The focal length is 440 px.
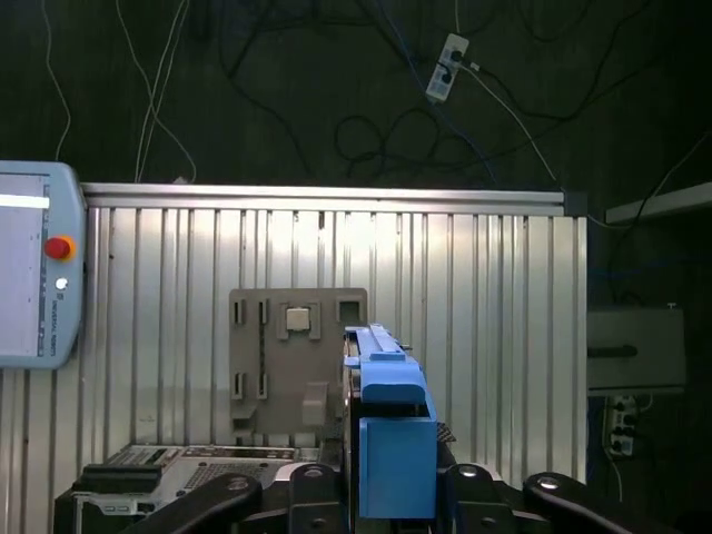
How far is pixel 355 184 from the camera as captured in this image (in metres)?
1.521

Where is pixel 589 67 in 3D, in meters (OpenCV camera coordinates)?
(0.837, -0.736, 1.554)

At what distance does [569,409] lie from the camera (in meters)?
0.681

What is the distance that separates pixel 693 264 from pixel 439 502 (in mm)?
1887

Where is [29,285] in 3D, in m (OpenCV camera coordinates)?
(-0.464, 0.017, 0.622)

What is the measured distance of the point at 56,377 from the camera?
65.8cm

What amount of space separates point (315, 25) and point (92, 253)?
1.219 meters

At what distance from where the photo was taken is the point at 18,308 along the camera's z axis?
623 mm

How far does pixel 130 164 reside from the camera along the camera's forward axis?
151.1cm

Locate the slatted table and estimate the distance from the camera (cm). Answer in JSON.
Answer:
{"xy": [491, 290], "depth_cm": 68.5}

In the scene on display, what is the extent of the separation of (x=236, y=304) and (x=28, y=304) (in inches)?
11.59

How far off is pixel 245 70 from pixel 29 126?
0.775 metres

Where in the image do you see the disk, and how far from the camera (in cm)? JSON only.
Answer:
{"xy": [389, 418], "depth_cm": 11.6}

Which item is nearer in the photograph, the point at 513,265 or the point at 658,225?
the point at 513,265

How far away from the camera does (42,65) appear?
1.521 metres

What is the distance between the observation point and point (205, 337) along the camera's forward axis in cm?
66.7

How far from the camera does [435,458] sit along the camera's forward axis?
0.114m

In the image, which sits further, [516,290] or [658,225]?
[658,225]

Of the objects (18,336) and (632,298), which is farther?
(632,298)
